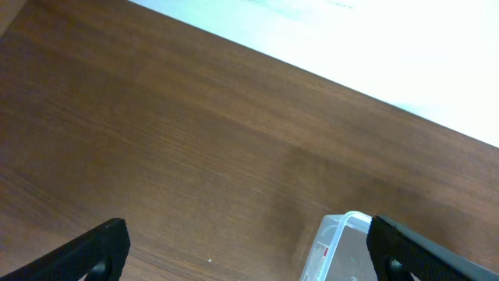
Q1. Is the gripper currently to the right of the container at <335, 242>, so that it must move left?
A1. no

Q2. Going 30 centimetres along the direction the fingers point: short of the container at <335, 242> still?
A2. no

